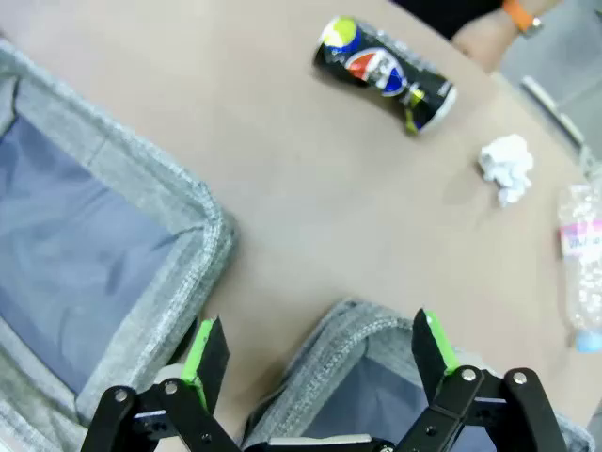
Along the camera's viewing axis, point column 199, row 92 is 262 mm out.
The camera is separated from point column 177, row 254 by 236 mm.
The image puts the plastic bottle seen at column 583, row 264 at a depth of 277 mm.
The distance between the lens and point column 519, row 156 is 250 mm.
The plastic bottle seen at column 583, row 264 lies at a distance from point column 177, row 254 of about 390 mm.
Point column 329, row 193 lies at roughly 263 mm from the camera.
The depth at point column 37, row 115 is 231 mm.
